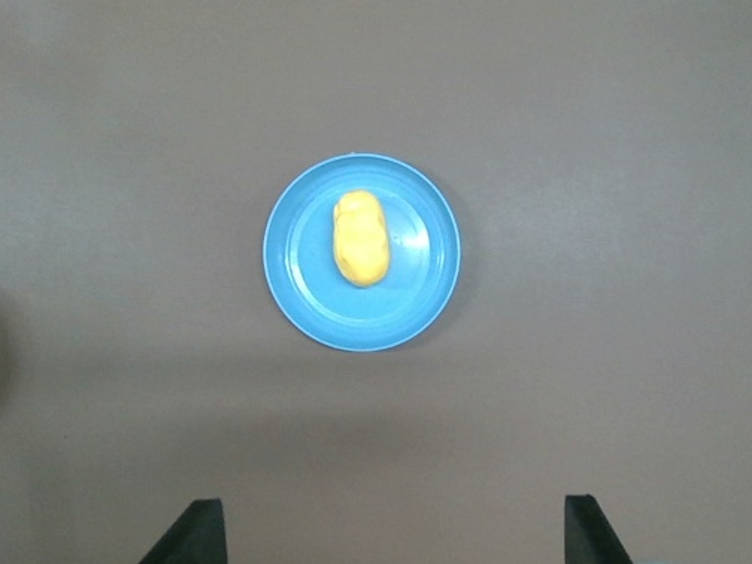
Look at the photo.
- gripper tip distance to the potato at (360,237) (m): 0.408
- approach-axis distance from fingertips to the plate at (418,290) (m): 0.430
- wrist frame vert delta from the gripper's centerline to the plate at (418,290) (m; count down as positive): -0.016
